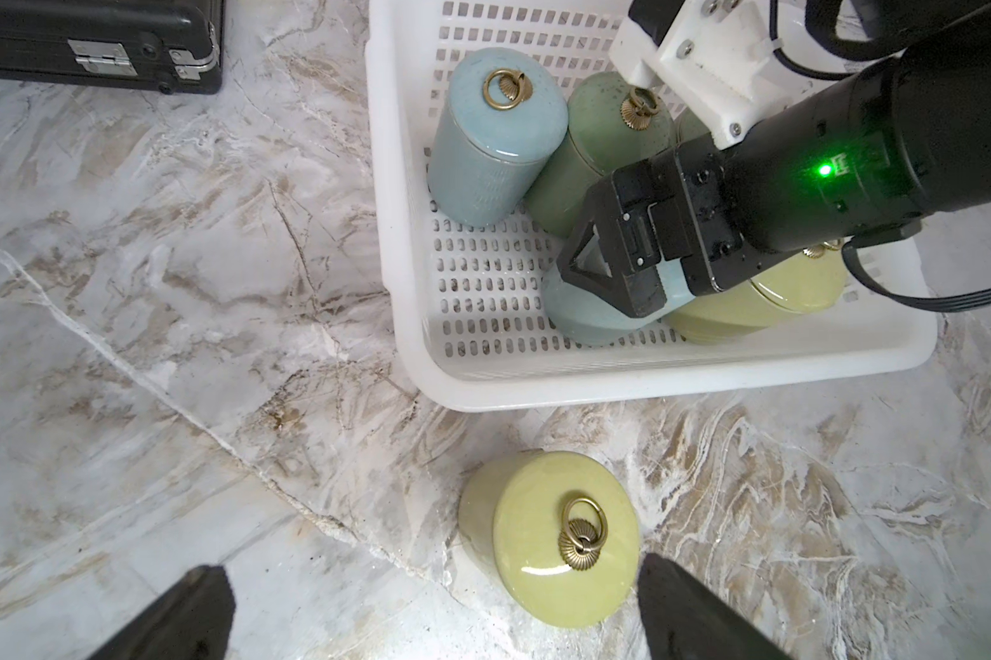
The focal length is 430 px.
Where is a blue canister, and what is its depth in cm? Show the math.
Pixel: (503, 121)
Edges: (439, 122), (549, 155)
Size in the image = sqrt((549 - 439)^2 + (155 - 122)^2) = 115 px
True size ≈ 7.1 cm
Distance from the camera = focal length * true size / size in the image = 430 * 7.1 / 115 = 26.5 cm
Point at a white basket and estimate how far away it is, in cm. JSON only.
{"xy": [487, 356], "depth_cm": 31.7}
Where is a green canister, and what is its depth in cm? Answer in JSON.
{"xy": [618, 134], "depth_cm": 27.0}
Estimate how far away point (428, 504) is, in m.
0.29
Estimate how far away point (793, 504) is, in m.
0.34
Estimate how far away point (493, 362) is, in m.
0.32
